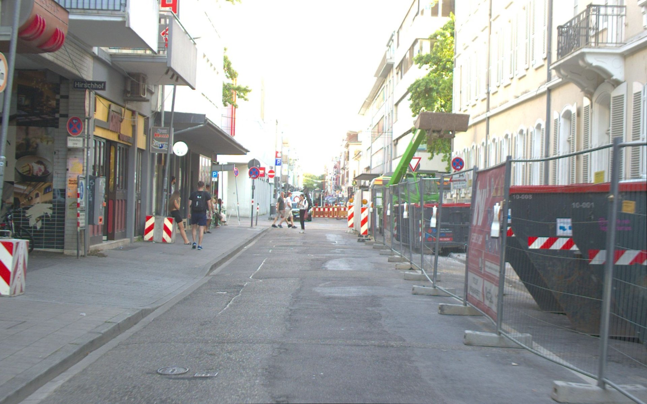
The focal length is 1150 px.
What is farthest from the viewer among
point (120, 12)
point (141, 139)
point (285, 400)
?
point (141, 139)

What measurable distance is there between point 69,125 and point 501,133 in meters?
23.2

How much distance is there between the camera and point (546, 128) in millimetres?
35550

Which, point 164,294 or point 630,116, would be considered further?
point 630,116

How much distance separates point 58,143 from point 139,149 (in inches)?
253

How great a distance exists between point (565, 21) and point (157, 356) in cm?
2434

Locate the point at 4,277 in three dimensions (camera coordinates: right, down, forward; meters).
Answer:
(-4.21, 1.05, 15.32)

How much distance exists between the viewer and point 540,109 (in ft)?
120

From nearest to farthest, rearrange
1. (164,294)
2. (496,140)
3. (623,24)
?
(164,294)
(623,24)
(496,140)

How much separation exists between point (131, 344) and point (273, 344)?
1551 millimetres

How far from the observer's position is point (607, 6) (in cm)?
2816

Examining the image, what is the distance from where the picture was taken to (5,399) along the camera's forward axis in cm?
838

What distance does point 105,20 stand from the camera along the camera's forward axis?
20.8m

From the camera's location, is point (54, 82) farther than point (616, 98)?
No

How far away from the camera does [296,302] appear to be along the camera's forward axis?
17841 mm

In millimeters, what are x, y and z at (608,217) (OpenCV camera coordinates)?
(2256, 152, 9069)

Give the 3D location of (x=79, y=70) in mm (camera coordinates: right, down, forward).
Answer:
(-4763, -2499, 22709)

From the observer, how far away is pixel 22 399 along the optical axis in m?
8.51

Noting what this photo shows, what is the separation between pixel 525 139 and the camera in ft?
128

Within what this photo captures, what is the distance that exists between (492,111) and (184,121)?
17.4 meters

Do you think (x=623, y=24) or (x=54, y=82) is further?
(x=623, y=24)

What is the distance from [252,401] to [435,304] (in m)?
9.54

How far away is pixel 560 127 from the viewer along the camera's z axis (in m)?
33.1
